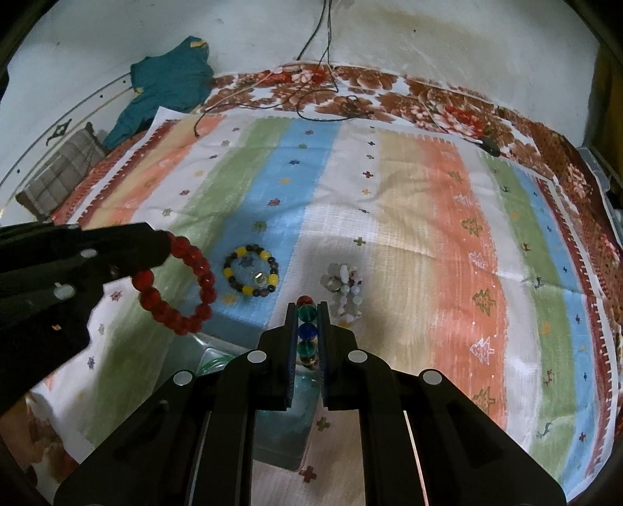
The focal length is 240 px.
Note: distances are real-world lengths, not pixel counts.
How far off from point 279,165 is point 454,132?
0.517 metres

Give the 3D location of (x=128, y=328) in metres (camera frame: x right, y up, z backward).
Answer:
(-0.246, -0.100, -0.241)

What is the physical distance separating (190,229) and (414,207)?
0.357 metres

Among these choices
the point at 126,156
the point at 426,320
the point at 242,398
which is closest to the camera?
the point at 242,398

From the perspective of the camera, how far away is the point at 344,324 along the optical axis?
0.255m

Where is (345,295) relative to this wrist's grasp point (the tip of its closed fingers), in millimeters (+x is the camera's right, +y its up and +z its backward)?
(39, -11, -147)

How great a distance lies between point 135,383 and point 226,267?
20.1 cm

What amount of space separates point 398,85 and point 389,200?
0.570 meters

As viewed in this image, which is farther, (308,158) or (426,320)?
(308,158)

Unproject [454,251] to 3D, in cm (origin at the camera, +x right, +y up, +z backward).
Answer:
(20.8, 0.5, -30.4)

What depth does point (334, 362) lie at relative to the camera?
0.250 feet

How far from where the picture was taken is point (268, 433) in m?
0.185

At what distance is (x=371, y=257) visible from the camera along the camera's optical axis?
30.4cm

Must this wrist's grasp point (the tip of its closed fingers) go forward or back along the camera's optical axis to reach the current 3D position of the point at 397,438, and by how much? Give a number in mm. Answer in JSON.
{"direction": "back", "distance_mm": 86}

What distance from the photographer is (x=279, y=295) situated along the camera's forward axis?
280mm

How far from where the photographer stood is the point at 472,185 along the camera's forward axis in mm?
401

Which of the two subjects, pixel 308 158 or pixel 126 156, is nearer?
pixel 308 158

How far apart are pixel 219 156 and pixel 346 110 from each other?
0.381 meters

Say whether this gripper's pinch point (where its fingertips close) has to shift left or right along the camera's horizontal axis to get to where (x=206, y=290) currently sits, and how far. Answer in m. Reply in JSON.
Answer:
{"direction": "left", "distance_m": 0.071}

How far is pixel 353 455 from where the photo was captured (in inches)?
6.61

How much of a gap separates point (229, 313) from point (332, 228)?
0.177 meters

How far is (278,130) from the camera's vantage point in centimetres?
51.6

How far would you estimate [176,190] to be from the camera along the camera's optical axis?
40.4cm

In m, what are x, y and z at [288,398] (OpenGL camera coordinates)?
(-0.007, -0.047, -0.067)

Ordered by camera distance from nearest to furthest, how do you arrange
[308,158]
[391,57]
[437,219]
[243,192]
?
[437,219] → [243,192] → [308,158] → [391,57]

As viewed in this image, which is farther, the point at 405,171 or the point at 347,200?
the point at 405,171

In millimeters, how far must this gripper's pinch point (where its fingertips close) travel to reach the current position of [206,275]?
74
